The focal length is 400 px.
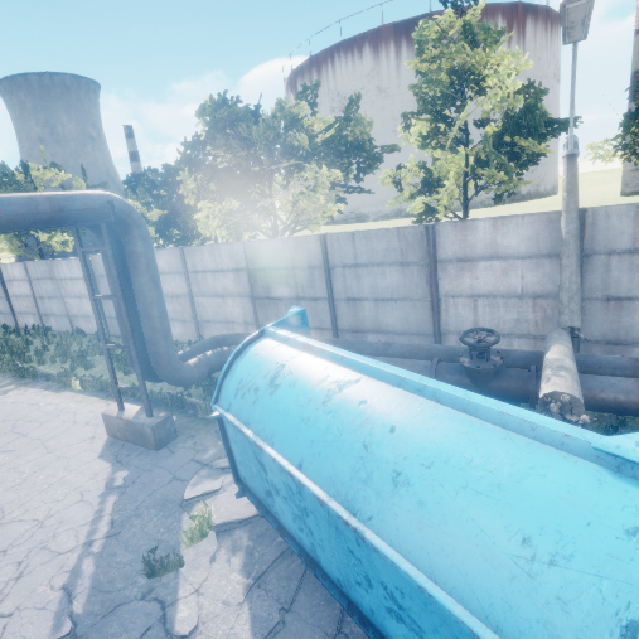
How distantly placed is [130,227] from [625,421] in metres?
9.91

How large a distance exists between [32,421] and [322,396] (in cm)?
989

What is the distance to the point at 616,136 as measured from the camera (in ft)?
43.1

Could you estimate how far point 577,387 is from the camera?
586 cm

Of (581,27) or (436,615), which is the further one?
(581,27)

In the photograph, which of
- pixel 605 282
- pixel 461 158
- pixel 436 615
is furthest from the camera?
pixel 461 158

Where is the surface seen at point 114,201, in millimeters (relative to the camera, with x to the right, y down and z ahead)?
(-3963, -2289, 7397)

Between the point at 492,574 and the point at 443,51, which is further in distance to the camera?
the point at 443,51

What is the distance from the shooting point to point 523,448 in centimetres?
303

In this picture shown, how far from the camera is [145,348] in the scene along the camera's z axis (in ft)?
30.0

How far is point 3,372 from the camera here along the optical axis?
14463 millimetres

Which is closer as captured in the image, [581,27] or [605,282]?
[581,27]

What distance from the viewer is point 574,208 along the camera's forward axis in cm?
835

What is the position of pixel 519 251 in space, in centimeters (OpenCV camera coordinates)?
(439, -153, 927)

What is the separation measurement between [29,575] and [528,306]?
10.5 m

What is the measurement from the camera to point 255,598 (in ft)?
16.2

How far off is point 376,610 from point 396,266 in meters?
8.01

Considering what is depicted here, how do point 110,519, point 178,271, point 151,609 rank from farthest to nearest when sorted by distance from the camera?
point 178,271 > point 110,519 > point 151,609

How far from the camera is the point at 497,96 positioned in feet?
46.7

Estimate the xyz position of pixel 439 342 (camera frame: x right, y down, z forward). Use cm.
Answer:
(303, 56, 1067)

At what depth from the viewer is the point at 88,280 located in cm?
813

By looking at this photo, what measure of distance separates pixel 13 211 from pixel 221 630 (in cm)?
651

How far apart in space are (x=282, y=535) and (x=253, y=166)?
40.9 ft
